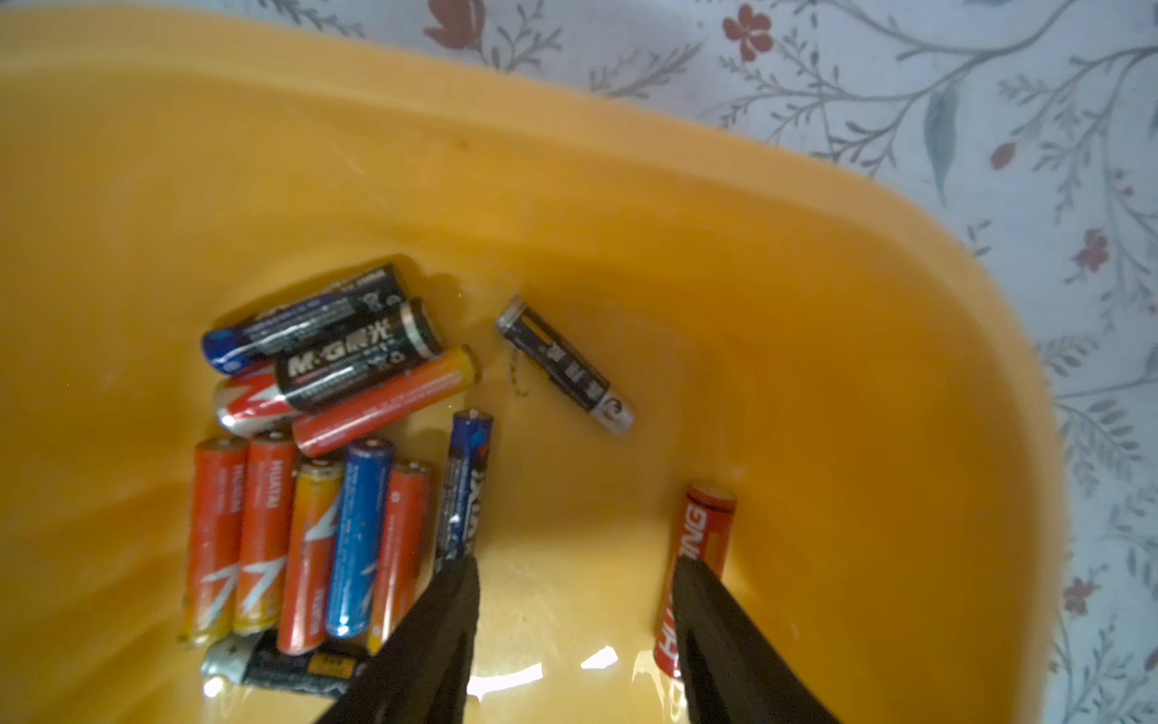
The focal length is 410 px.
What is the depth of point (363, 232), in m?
0.093
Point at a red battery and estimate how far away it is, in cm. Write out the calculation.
Position in the image: (219, 456)
Opposite edges: (205, 643), (222, 438)
Span in pixels = √((222 - 205)² + (643 - 438)²) = 206 px
Real span ≈ 4.5 cm
Depth = focal length · real span / span in pixels = 410 · 4.5 / 206 = 9.0 cm
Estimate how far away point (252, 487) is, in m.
0.091
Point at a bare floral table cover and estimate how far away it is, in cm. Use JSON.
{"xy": [991, 104], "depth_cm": 12.9}
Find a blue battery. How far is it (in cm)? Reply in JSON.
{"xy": [368, 454], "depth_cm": 9.4}
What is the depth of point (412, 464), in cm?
10.2
